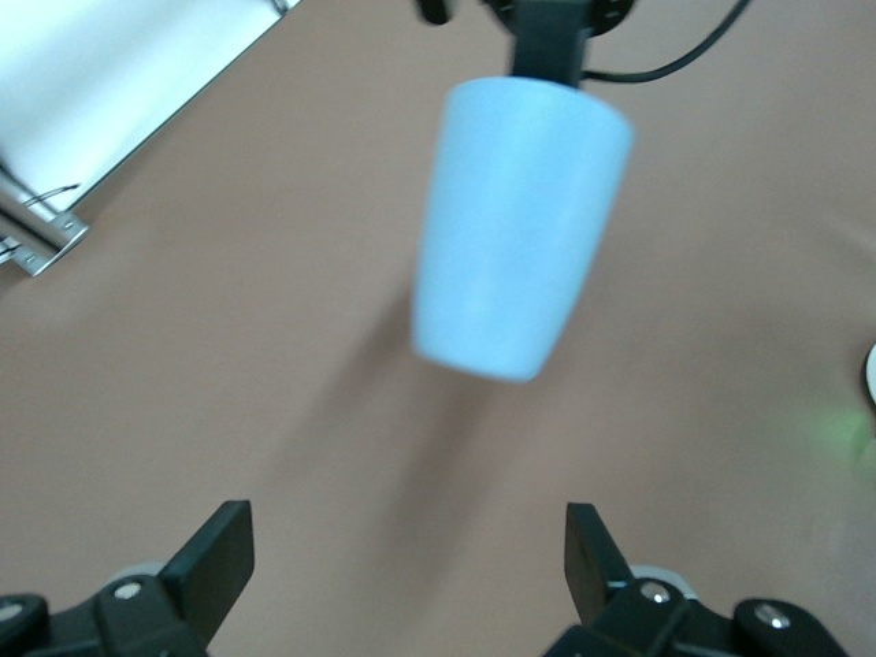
<question>What's your best estimate of how long the light-blue cup at column 530, row 158 is? Answer in cm.</question>
<answer>14.5 cm.</answer>
<question>Edge to edge, how wide is the light-blue cup at column 530, row 158? Answer in cm.</question>
<answer>9.2 cm.</answer>
<question>Compute the depth of the light-blue cup at column 530, row 158 in camera coordinates. Answer in cm.</question>
<answer>24.9 cm.</answer>
